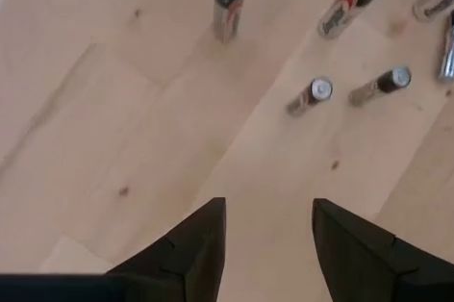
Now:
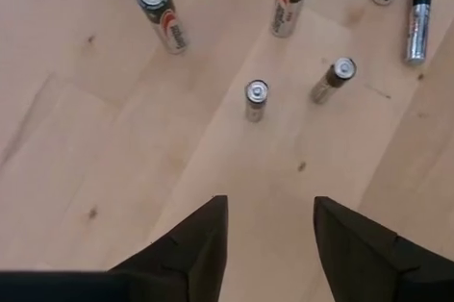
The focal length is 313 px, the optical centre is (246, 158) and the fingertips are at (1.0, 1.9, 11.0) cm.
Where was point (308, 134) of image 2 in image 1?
[345, 134]
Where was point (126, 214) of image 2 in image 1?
[158, 196]
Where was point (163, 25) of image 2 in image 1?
[229, 11]
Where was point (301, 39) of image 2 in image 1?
[345, 43]
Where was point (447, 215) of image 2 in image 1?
out of view
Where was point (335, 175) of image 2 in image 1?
[364, 176]
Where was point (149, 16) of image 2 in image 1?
[220, 0]
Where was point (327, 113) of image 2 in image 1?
[365, 116]
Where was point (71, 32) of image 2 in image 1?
[118, 3]
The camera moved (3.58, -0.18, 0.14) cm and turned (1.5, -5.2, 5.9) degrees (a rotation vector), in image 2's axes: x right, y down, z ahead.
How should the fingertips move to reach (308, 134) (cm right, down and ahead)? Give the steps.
In image 1: (345, 134)
Lens distortion: small
With the camera's turn undone = (345, 134) rotated by (-1.5, 5.2, -5.9) degrees = (374, 130)
Shift in x = 374 − 308 = 66 px
Pixels from centre = 374 − 246 = 128 px
Depth = (focal length × move right − pixels from centre × move ahead) / shift = (313 × 3.58 − 128 × 0.14) / 66 = (1120.54 − 17.92) / 66 = 1102.62 / 66 = 16.7 cm
Right of the camera = (x − centre x) × depth / focal length = (308 − 246) × 16.7 / 313 = 3.3 cm
Down from the camera = (y − centre y) × depth / focal length = (134 − 158) × 16.7 / 313 = -1.3 cm
From the fingertips = (right, down, depth) − fingertips = (3.3, -1.3, 16.7) − (1.0, 1.9, 11.0) = (2.3, -3.2, 5.7) cm
Would the fingertips close on that exact spot? no
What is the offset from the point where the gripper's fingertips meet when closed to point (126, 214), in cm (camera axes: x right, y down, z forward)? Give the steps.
In image 1: (158, 196)
Lens distortion: small
With the camera's turn undone = (158, 196) rotated by (-1.5, 5.2, -5.9) degrees = (192, 211)
Shift in x = 192 − 126 = 66 px
Pixels from centre = 192 − 246 = -54 px
Depth = (focal length × move right − pixels from centre × move ahead) / shift = (313 × 3.58 − (-54) × 0.14) / 66 = (1120.54 − (-7.56)) / 66 = 1128.1 / 66 = 17.1 cm
Right of the camera = (x − centre x) × depth / focal length = (126 − 246) × 17.1 / 313 = -6.6 cm
Down from the camera = (y − centre y) × depth / focal length = (214 − 158) × 17.1 / 313 = 3.1 cm
From the fingertips = (right, down, depth) − fingertips = (-6.6, 3.1, 17.1) − (1.0, 1.9, 11.0) = (-7.6, 1.2, 6.1) cm
Would the fingertips close on that exact spot? no
